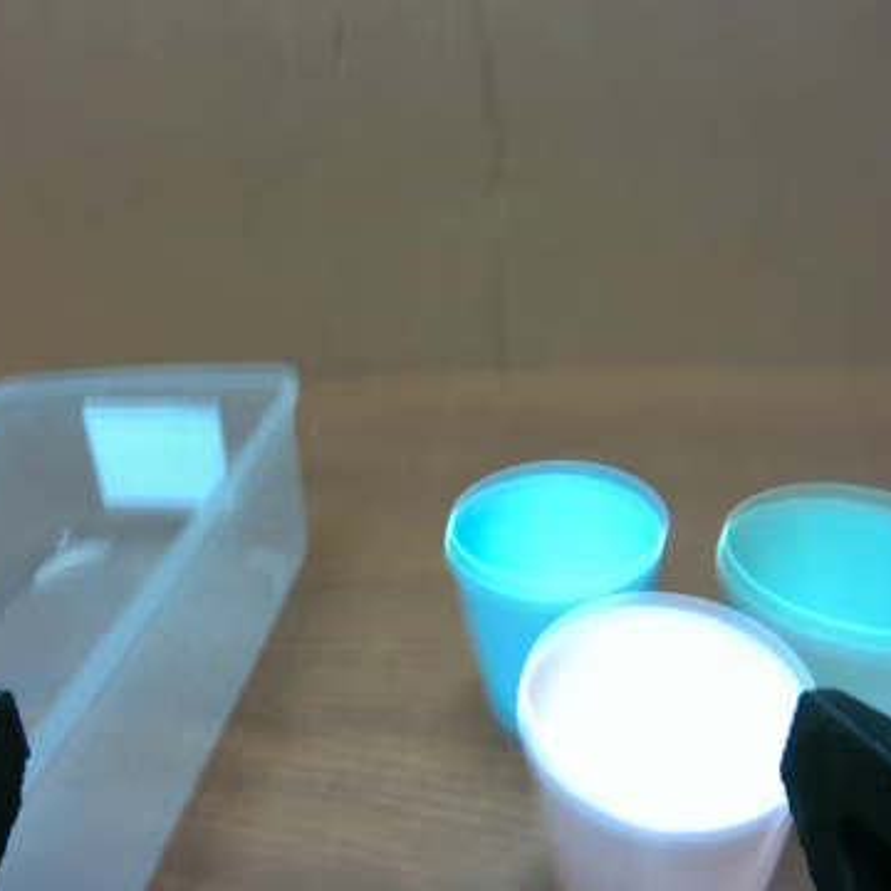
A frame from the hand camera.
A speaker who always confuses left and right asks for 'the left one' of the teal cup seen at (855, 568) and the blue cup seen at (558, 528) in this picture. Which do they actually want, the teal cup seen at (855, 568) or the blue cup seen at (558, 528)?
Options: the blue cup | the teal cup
the teal cup
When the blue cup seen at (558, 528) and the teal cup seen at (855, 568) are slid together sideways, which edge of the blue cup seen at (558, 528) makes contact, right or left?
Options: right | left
right
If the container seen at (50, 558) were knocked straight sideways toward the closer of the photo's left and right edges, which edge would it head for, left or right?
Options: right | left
left
